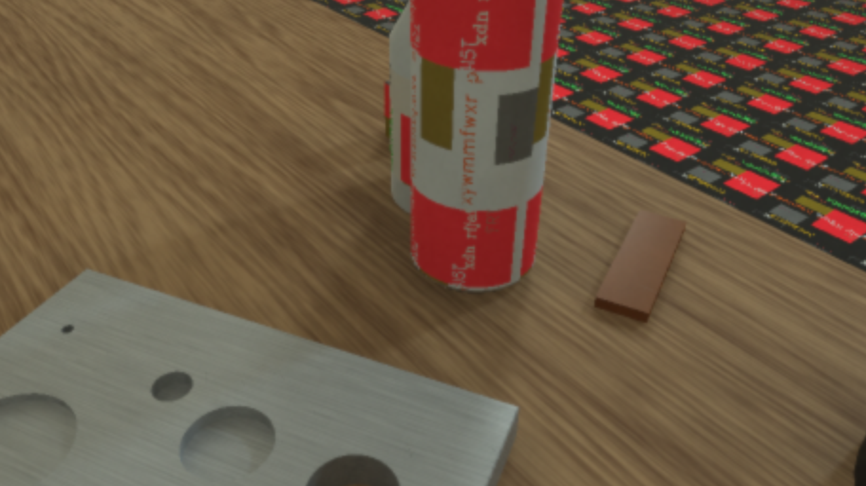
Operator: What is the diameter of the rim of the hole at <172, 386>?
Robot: approximately 1.3cm
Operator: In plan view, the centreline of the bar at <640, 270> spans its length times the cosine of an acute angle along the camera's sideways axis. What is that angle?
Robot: approximately 63 degrees
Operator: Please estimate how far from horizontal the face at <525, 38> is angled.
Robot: approximately 90 degrees
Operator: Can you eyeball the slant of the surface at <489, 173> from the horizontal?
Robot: approximately 90 degrees
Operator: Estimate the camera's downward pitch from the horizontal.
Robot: approximately 36 degrees
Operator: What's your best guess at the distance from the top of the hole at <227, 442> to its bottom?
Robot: approximately 0.5cm
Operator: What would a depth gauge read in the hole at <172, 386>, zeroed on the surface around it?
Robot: approximately 0.5cm
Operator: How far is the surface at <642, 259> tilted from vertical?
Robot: approximately 90 degrees
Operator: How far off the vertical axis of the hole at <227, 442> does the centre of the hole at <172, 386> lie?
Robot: approximately 3.2cm
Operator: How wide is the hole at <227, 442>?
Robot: approximately 2.9cm
